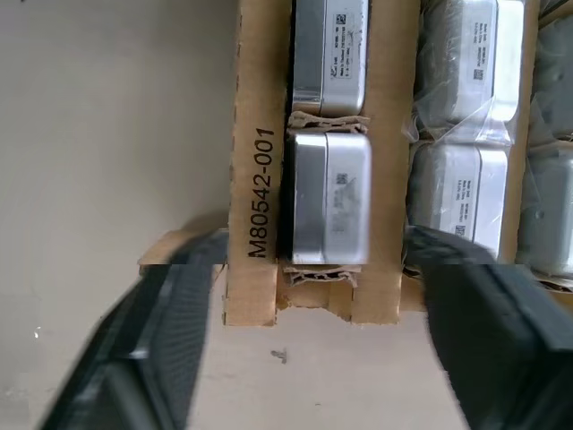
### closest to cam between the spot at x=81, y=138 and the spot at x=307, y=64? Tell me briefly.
I'd say the spot at x=307, y=64.

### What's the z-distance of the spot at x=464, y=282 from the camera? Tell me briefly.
About 2.8 inches.

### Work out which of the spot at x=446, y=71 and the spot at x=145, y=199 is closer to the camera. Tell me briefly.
I'd say the spot at x=446, y=71.

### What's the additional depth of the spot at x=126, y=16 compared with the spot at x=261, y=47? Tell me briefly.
Estimated 1.0 inches.

